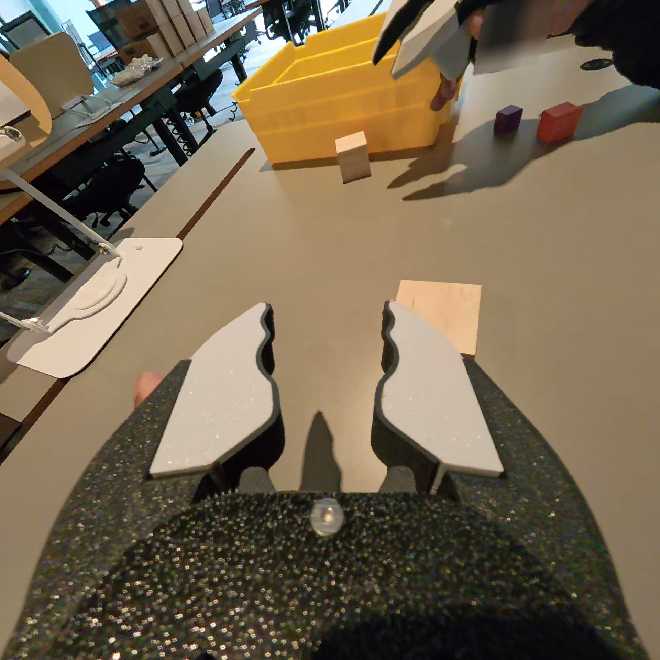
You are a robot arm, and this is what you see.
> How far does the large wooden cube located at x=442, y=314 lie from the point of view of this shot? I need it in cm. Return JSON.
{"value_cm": 16.9}
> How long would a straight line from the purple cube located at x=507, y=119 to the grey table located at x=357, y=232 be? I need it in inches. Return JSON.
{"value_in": 9.0}
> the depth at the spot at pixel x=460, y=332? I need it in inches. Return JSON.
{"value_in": 6.3}
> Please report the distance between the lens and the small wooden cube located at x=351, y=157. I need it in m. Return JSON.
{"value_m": 0.352}
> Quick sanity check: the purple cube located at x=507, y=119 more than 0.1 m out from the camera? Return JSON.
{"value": true}
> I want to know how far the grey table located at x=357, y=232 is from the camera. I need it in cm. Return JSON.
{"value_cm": 31.3}
